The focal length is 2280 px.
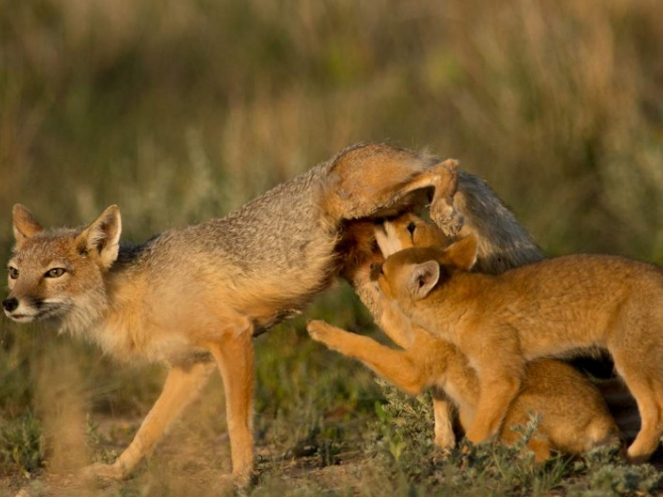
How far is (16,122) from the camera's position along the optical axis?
24315 millimetres

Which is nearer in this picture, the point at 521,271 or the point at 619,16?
the point at 521,271

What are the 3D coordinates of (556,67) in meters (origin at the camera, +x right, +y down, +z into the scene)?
(2.23, -1.79, 22.58)

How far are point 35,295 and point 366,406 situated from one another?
287 cm

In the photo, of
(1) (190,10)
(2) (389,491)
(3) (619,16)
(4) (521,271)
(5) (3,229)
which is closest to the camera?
(2) (389,491)

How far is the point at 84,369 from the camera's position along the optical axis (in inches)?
650

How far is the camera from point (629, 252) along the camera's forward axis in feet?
64.2

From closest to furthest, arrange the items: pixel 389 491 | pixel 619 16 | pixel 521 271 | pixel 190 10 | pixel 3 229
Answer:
pixel 389 491, pixel 521 271, pixel 3 229, pixel 619 16, pixel 190 10

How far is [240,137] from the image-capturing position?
23651mm

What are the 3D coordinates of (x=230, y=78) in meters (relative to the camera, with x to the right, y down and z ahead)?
(-1.32, -2.22, 29.78)

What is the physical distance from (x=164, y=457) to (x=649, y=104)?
35.8ft

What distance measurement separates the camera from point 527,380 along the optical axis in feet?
39.0

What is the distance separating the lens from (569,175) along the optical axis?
22.2 meters

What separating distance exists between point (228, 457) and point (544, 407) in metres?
2.76

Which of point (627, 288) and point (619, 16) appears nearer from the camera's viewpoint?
point (627, 288)

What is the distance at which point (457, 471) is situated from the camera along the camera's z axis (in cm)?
1093

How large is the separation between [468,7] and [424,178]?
1604cm

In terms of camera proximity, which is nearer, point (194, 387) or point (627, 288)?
point (627, 288)

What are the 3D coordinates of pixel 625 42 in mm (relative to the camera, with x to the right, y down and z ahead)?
(3168, -2222, 24555)

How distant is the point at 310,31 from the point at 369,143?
16.9 metres

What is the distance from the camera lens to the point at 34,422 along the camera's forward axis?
556 inches

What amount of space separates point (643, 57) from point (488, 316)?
13.8 m

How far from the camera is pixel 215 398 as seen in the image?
14749mm
